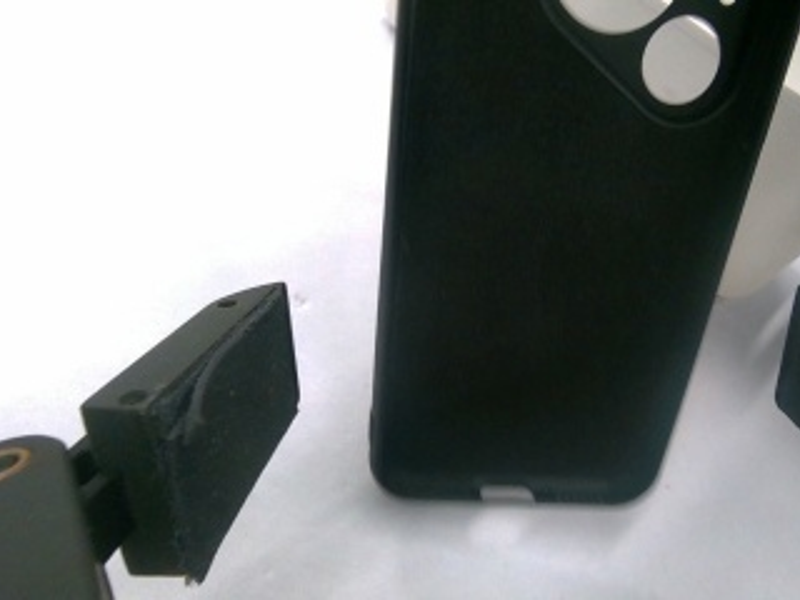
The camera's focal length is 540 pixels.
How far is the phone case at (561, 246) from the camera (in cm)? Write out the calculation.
Actual size ≈ 7.5 cm
Opposite edges: (383, 235), (725, 257)
Size in the image = √((725 - 383)² + (257 - 235)²) = 343 px
Distance = focal length × actual size / size in the image = 540 × 7.5 / 343 = 11.8 cm
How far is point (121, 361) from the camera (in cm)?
15.3
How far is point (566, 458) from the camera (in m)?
0.142
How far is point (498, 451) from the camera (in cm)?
13.9
